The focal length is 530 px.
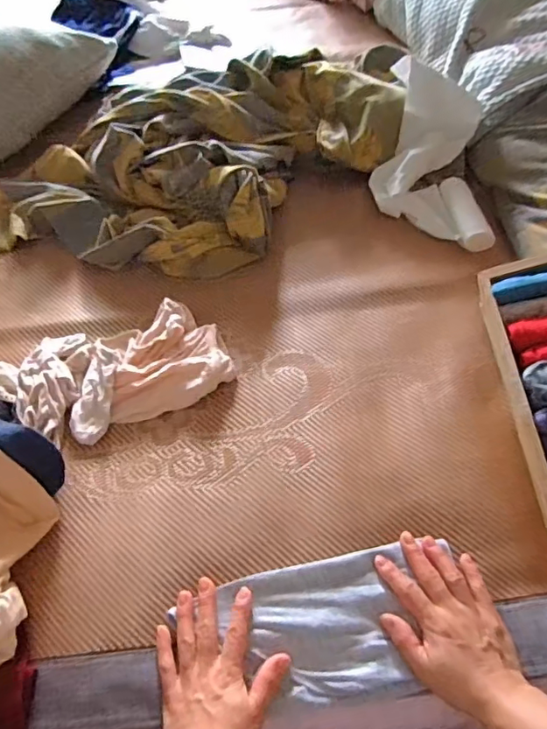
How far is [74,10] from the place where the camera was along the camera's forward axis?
4.148ft

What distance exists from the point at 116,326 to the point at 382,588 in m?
0.50

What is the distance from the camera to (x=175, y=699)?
484 millimetres

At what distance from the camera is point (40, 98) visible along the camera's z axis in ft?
3.31

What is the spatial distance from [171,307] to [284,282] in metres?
0.18

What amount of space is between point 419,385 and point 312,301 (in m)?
0.20

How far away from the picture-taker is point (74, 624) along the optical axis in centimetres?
53.0

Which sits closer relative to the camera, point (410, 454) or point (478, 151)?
point (410, 454)

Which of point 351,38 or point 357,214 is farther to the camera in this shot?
point 351,38

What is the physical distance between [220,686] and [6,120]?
3.374ft

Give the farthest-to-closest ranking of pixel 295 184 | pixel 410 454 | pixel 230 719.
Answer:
pixel 295 184 → pixel 410 454 → pixel 230 719

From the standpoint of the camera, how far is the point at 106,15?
123.7 cm

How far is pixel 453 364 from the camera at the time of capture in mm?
702

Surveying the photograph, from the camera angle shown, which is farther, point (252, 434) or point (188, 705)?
point (252, 434)

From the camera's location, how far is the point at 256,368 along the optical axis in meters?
0.70

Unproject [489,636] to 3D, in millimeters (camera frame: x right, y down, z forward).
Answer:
(203, 256, 501)

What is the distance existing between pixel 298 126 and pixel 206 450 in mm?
606

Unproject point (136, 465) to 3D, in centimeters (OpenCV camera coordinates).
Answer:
(-16.4, 12.1, 62.9)

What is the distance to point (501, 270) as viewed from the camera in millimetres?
677

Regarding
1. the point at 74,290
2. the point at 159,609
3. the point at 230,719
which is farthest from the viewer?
the point at 74,290

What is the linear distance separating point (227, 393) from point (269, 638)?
289 millimetres

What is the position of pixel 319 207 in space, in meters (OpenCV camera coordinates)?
(0.075, -0.260, 0.884)

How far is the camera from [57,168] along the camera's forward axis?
92.7 cm
